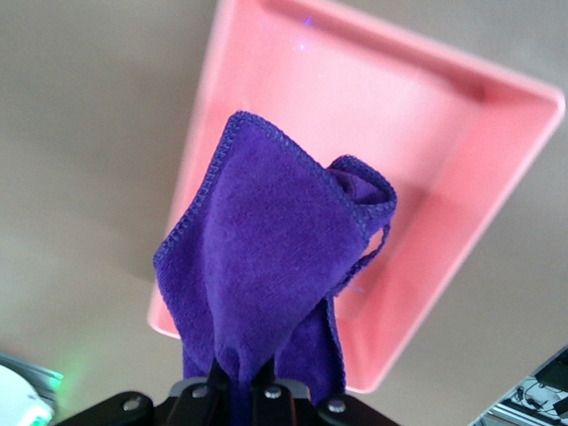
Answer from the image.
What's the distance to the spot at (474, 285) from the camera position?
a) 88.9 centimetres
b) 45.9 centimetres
b
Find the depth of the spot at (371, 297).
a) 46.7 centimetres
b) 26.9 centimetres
a
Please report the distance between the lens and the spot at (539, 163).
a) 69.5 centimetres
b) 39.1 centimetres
b
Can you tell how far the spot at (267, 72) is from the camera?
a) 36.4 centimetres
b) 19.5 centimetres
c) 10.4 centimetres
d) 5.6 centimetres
a
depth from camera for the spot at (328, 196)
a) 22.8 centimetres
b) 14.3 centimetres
b
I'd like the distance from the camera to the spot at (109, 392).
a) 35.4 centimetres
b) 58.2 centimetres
b
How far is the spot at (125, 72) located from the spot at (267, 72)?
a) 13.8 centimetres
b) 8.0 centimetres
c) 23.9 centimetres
a
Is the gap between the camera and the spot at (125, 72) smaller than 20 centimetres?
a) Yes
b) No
b
